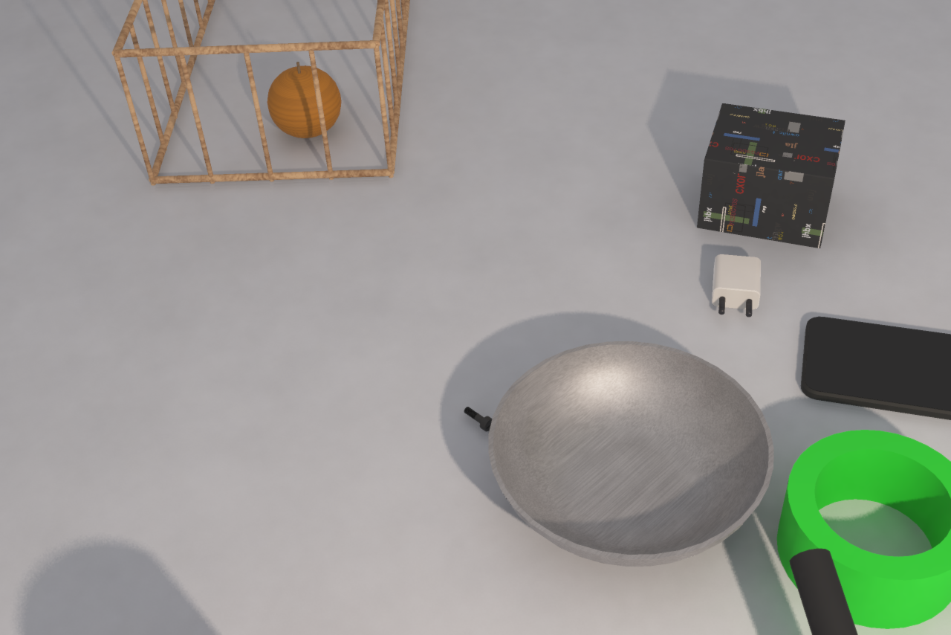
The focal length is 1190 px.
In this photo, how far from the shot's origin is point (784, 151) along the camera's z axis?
0.888 metres

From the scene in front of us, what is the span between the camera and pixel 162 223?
3.170 feet

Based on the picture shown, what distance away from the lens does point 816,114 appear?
1.036m

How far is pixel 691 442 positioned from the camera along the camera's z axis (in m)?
0.765

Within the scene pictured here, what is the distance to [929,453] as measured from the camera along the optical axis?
0.700m

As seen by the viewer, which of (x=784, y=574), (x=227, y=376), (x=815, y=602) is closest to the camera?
(x=815, y=602)

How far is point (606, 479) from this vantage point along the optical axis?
75.2 centimetres

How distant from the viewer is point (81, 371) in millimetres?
848

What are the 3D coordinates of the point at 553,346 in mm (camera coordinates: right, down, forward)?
(55, 21, 845)

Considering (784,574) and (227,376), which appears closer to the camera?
(784,574)

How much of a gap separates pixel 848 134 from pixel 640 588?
0.496 meters

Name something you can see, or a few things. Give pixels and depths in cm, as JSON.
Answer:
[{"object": "plug", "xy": [736, 282], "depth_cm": 85.7}, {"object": "bolt", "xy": [479, 418], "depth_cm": 79.0}]

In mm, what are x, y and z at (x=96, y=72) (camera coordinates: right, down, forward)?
(-362, -233, 1138)

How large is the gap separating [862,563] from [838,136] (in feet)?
1.228

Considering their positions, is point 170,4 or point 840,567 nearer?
point 840,567

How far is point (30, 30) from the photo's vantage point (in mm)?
1202

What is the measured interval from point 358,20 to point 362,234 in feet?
1.100

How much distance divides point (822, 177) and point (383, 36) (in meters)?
0.361
